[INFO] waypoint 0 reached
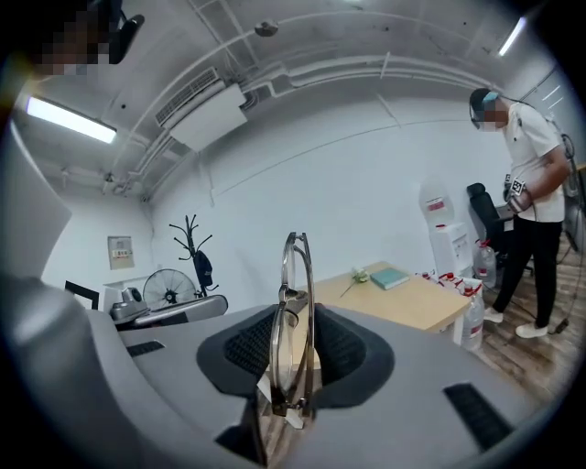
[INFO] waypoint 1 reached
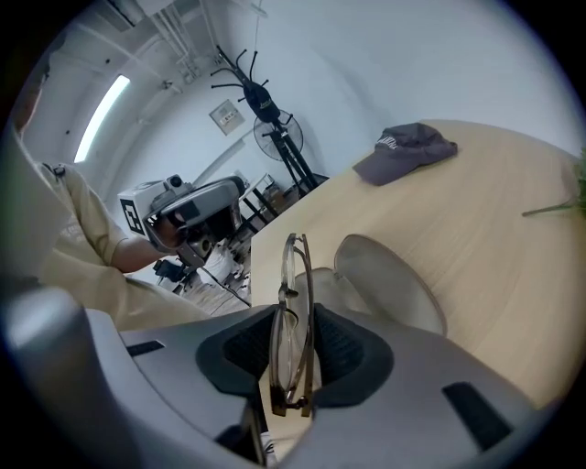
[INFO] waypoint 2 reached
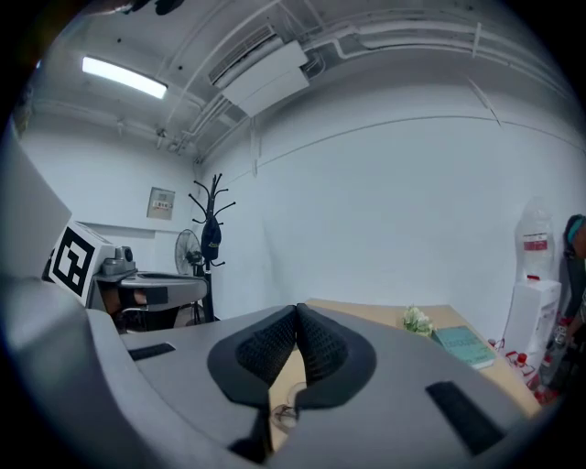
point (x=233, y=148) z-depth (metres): 2.19
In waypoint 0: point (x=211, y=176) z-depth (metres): 1.98
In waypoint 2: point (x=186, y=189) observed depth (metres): 2.65
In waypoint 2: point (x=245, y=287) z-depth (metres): 1.68
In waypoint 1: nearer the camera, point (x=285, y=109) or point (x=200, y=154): point (x=285, y=109)
